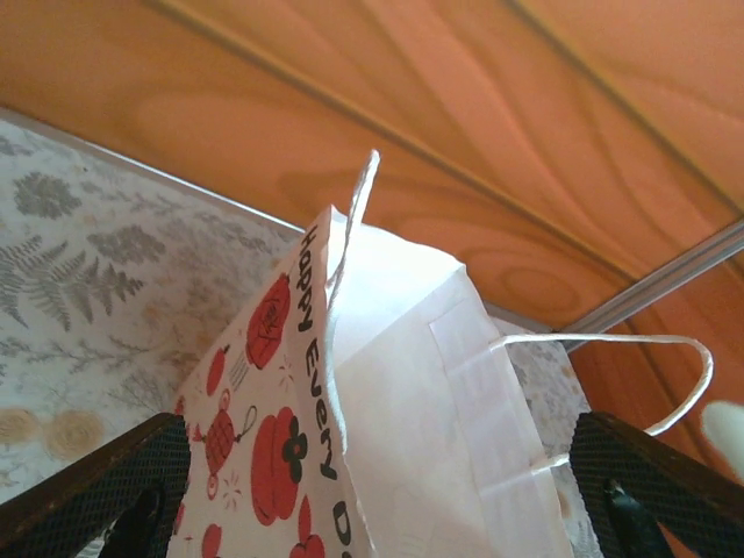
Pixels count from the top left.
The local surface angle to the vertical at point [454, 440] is 3°.
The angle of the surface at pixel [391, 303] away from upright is 1°.
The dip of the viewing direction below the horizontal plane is 36°.
